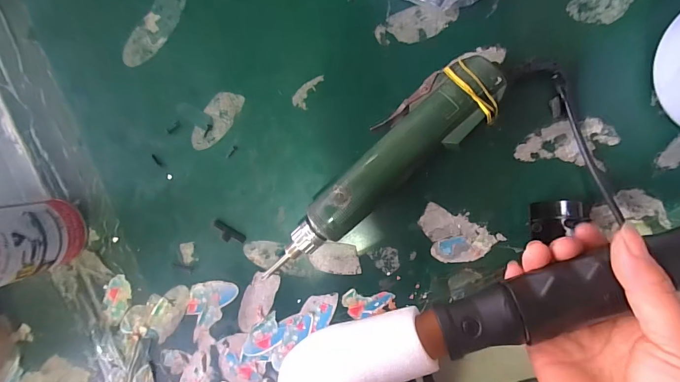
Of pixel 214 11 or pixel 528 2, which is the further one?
pixel 214 11

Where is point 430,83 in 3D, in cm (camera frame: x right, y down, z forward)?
(7.2, -8.5, 29.1)

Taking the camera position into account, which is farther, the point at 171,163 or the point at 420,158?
the point at 171,163

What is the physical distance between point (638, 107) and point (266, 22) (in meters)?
0.318

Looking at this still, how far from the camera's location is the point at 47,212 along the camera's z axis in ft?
1.042

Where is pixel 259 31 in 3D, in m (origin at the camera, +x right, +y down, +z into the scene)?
(-0.072, -0.143, 0.329)

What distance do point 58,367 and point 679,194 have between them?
0.579 metres

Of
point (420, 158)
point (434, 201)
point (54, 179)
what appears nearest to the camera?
point (420, 158)

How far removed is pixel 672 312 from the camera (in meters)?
0.171

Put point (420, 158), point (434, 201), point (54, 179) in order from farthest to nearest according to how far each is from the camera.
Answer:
point (54, 179) > point (434, 201) > point (420, 158)

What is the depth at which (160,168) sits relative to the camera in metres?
0.340

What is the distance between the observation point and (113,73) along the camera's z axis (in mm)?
341

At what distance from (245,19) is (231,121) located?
9.2 cm

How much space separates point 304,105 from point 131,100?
164mm

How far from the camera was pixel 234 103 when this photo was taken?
33.1 centimetres

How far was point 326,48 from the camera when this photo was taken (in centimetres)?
32.1

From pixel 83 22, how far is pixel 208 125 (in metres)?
0.151

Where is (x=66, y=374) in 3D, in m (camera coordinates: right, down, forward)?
(-0.268, 0.180, 0.358)

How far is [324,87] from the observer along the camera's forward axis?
1.056 ft

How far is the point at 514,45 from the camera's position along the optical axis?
0.988 feet

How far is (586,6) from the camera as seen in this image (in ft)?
0.959

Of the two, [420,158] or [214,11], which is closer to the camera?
[420,158]

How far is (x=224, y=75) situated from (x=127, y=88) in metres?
0.094
